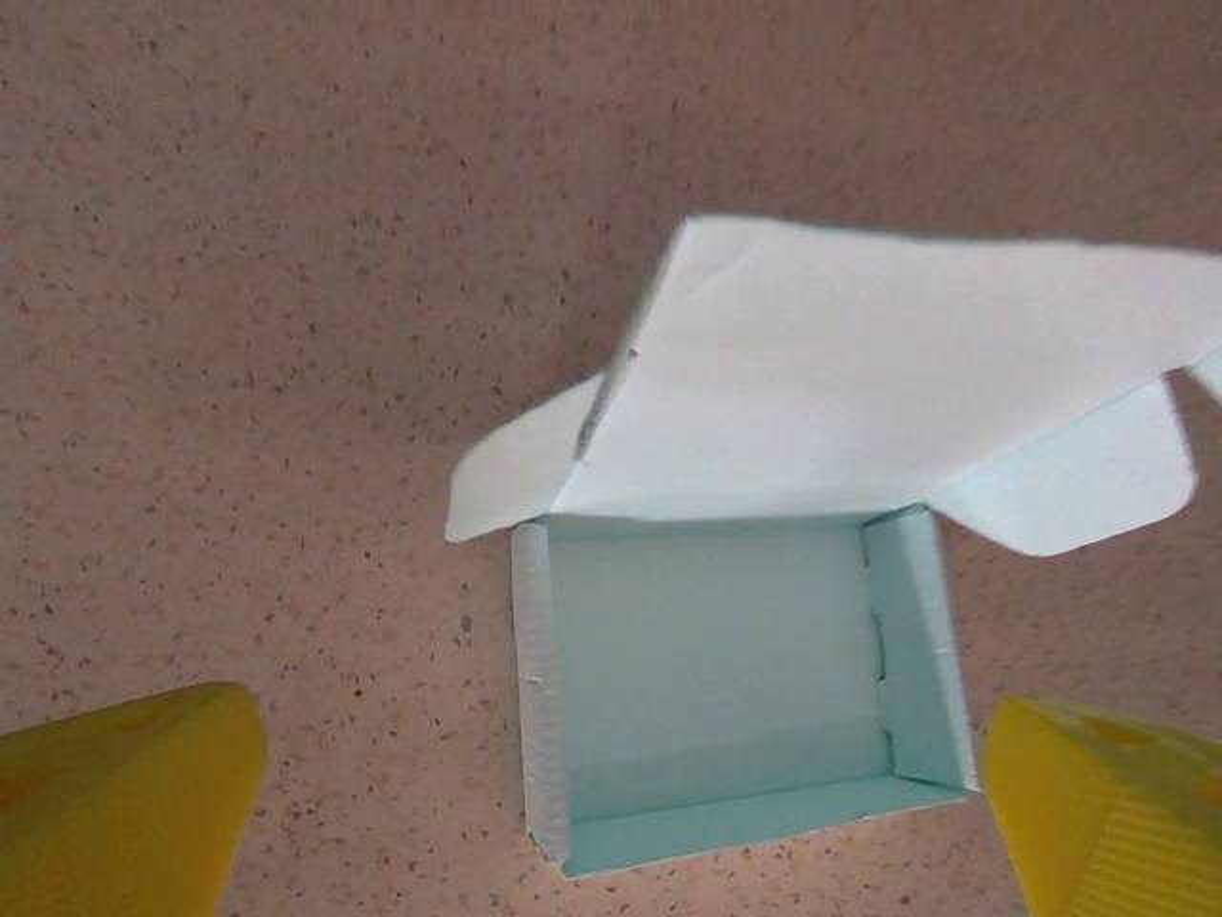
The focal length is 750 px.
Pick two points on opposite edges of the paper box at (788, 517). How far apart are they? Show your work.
True size ~ 19.0 cm
Opposite edges: (514, 569), (1184, 443)
Apparent size = sqrt((1184 - 514)**2 + (569 - 443)**2) = 682 px
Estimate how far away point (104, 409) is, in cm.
24.4
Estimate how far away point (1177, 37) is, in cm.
44.7
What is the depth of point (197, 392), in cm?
25.3
